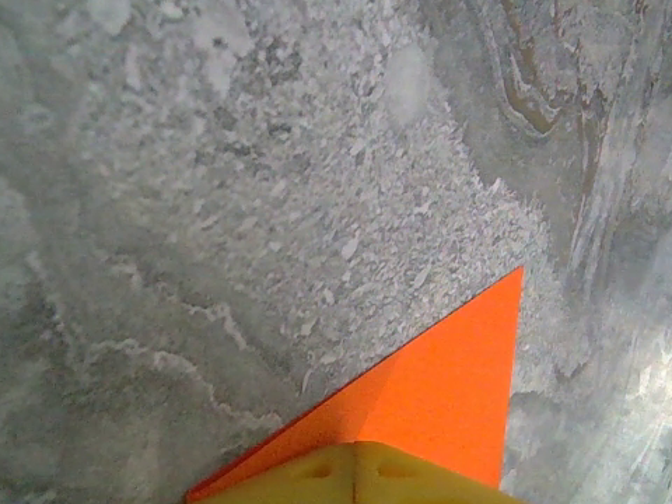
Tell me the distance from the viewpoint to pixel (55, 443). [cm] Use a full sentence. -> Along the camera's viewing axis, pixel (55, 443) is 5.5 cm out.
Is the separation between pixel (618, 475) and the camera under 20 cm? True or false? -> false
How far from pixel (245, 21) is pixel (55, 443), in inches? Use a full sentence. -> The straight-line distance between pixel (55, 443) and pixel (245, 21) is 1.9 in.
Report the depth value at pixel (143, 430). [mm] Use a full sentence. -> The estimated depth of pixel (143, 430) from the camera is 63 mm.
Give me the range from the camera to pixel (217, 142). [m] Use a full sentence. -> The camera sees pixel (217, 142) at a depth of 0.062 m.
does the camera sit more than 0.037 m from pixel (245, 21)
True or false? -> true
